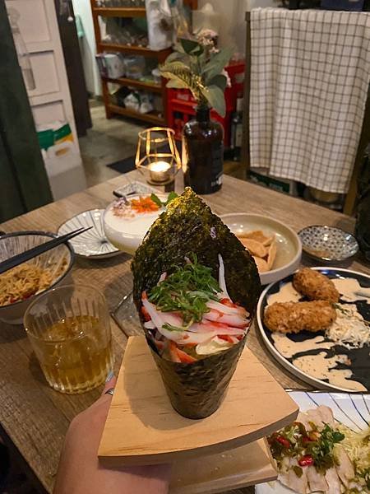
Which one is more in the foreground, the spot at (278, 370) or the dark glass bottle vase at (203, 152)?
spot at (278, 370)
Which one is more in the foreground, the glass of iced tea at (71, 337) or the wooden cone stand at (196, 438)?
wooden cone stand
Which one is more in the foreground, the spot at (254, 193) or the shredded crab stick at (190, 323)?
shredded crab stick at (190, 323)
